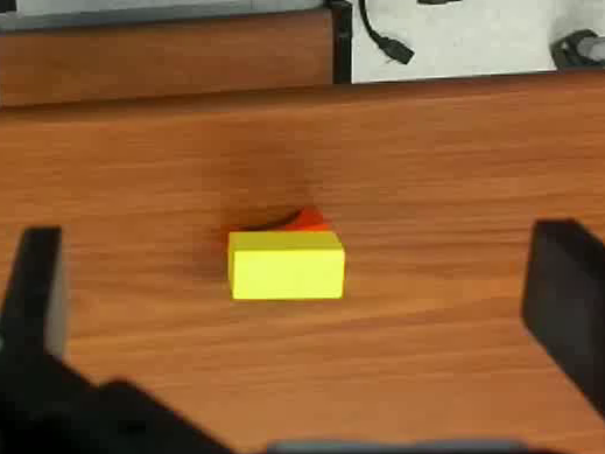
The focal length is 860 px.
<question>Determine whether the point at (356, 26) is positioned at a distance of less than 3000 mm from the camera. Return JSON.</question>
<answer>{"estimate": true}</answer>
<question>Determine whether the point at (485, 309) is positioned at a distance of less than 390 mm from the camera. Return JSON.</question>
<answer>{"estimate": false}</answer>
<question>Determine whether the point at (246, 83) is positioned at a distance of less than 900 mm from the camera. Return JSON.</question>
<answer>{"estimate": false}</answer>
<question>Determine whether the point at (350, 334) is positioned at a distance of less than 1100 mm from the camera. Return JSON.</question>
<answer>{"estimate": true}</answer>
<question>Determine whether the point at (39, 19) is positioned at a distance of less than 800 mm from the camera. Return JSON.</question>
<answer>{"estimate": false}</answer>
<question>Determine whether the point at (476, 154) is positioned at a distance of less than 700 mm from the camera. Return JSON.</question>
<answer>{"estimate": true}</answer>
